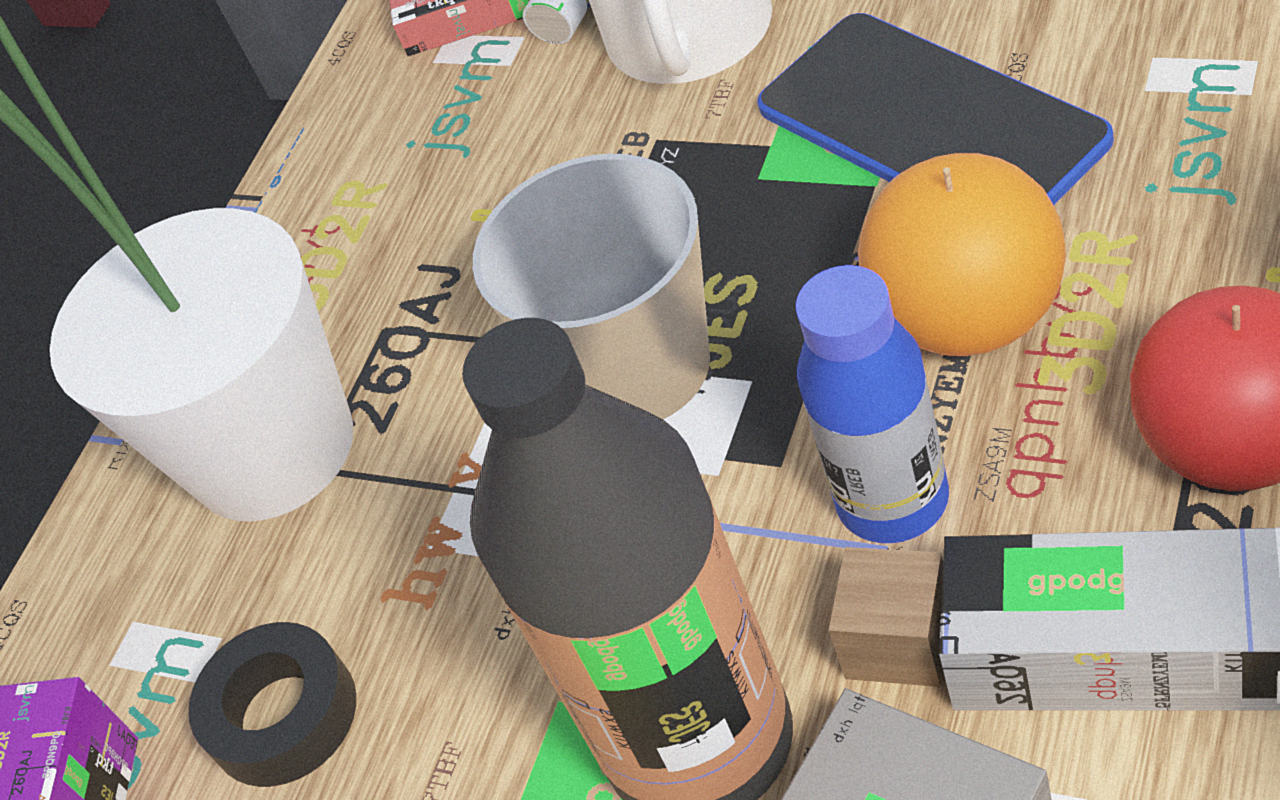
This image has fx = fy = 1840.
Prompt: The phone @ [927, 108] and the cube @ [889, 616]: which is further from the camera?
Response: phone

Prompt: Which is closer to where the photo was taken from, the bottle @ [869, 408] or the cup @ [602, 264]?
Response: bottle

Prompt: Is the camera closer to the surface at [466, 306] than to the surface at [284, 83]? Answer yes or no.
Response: Yes

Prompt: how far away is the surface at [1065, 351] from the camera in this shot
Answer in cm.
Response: 69.8

